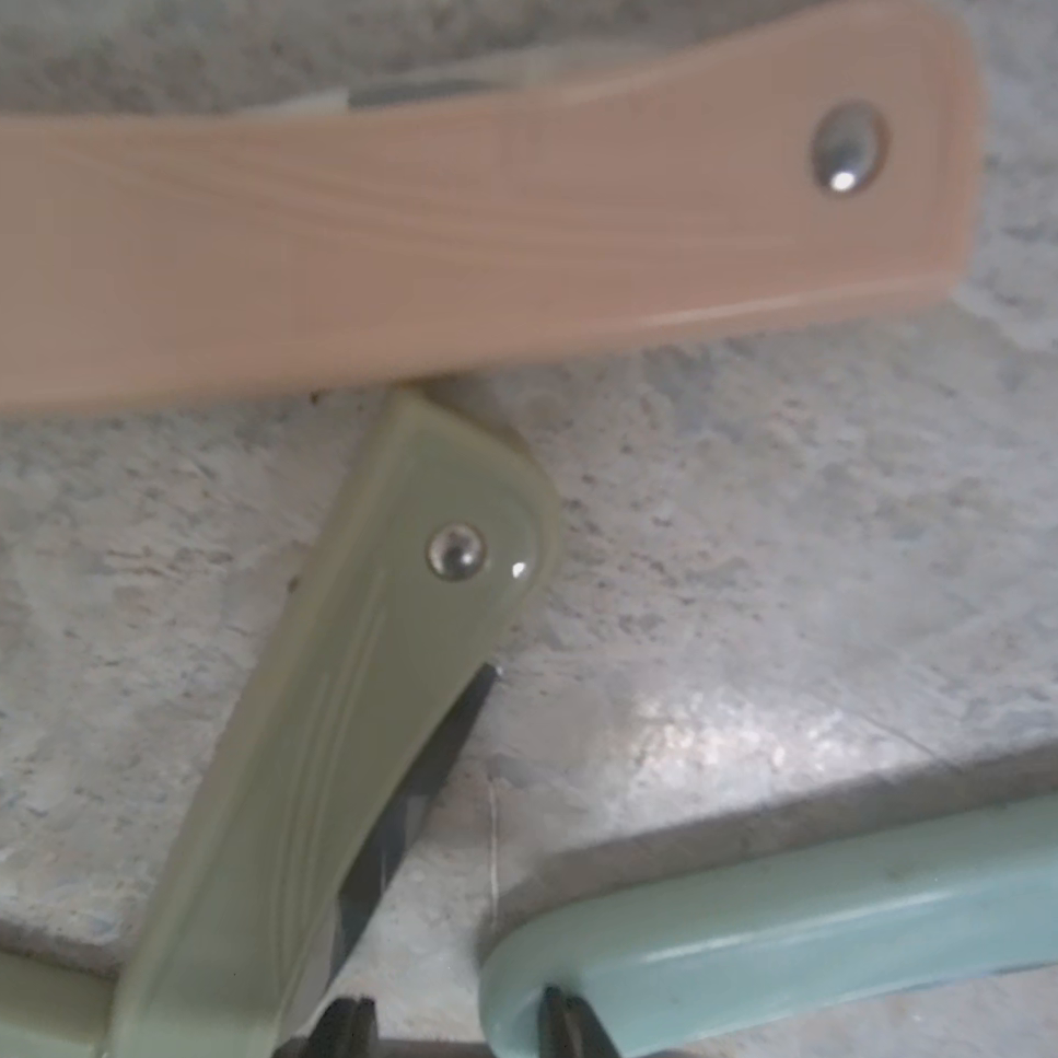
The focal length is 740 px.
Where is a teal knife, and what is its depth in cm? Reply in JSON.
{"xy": [897, 918], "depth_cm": 8.9}
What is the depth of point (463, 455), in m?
0.069
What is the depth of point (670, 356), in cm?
7.1
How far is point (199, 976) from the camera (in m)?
0.095
